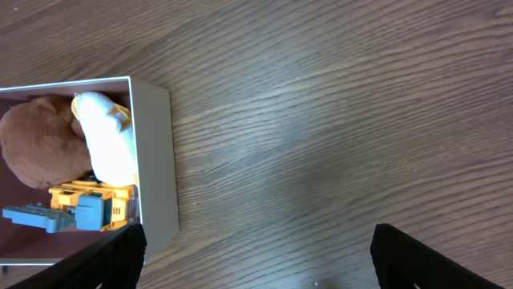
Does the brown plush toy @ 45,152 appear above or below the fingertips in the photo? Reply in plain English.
The brown plush toy @ 45,152 appears above the fingertips in the photo.
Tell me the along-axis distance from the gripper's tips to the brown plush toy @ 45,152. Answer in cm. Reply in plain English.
Depth-wise, along the approach, the brown plush toy @ 45,152 lies in front of the fingers by 18.6cm.
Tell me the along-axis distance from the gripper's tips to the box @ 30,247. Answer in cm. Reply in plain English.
Depth-wise, along the approach, the box @ 30,247 lies in front of the fingers by 16.2cm.
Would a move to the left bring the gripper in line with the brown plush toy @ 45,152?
yep
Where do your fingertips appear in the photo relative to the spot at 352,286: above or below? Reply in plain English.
The fingertips appear above the spot at 352,286 in the photo.
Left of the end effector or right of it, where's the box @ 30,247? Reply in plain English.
Relative to the end effector, the box @ 30,247 falls on the left.
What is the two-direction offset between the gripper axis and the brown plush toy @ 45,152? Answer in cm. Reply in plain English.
To center the brown plush toy @ 45,152 on the tool axis, the gripper moves 23.7cm left and 5.9cm down.
